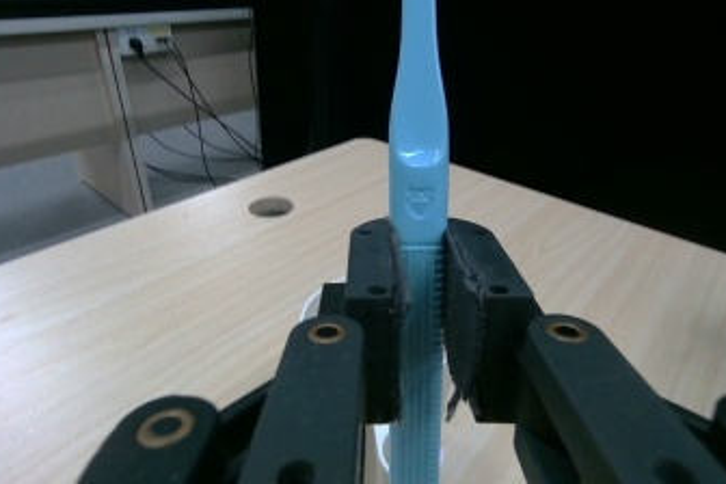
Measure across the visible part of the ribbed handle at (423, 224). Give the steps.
True size ≈ 1.1 cm
Edge pixels: (394, 224), (446, 224)
Size in the image = 446 − 394 = 52 px
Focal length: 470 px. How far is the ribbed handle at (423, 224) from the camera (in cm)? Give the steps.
Distance = focal length × true size ÷ size in the image = 470 × 1.1 ÷ 52 = 9.9 cm
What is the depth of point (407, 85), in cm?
8.6
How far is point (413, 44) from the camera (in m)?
0.085
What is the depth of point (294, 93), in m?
1.359
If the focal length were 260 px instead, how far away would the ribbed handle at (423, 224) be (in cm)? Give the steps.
Distance = focal length × true size ÷ size in the image = 260 × 1.1 ÷ 52 = 5.5 cm
